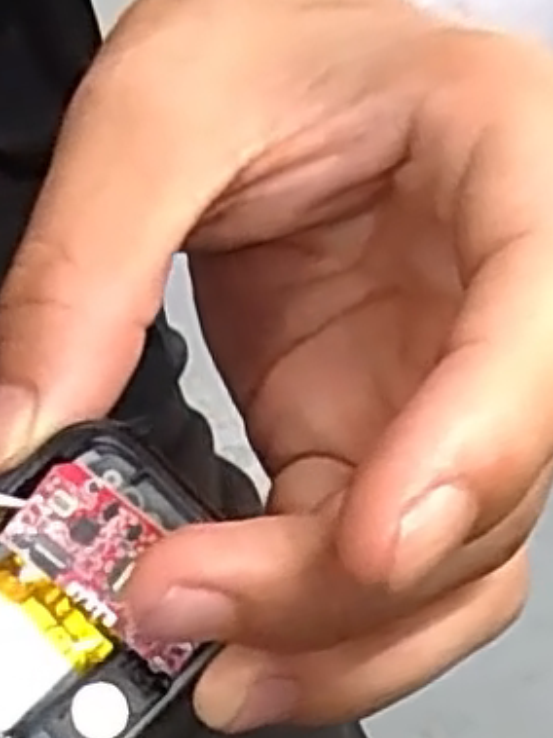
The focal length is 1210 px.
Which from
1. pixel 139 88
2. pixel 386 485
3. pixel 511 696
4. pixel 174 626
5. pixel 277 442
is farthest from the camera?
pixel 511 696

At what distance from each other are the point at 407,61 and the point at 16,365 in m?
0.066

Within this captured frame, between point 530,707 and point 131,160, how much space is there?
2.761 ft

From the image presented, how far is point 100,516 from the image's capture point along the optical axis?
0.158 m

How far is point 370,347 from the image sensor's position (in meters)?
0.192

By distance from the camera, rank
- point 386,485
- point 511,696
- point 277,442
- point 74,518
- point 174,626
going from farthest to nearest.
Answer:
point 511,696, point 277,442, point 74,518, point 174,626, point 386,485

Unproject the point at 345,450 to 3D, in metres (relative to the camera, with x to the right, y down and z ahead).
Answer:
(0.011, 0.013, 0.191)

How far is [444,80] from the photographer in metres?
0.167

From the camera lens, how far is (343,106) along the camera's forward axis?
0.174m

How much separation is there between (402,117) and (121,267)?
42 mm

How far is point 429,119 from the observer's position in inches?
6.47

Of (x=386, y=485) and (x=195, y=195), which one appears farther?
(x=195, y=195)

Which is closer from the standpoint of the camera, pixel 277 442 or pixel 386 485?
pixel 386 485

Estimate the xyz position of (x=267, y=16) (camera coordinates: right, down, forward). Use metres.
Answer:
(-0.002, -0.051, 0.188)

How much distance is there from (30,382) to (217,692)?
4.9cm

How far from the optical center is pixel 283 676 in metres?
0.147

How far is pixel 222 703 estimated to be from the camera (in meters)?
0.146

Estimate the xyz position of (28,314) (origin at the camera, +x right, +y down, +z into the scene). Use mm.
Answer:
(-34, -7, 166)

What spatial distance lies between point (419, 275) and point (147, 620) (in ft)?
0.222

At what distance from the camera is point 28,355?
164mm

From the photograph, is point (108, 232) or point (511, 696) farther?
point (511, 696)

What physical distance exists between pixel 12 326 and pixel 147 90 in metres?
0.039

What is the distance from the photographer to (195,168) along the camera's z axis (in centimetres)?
17.4
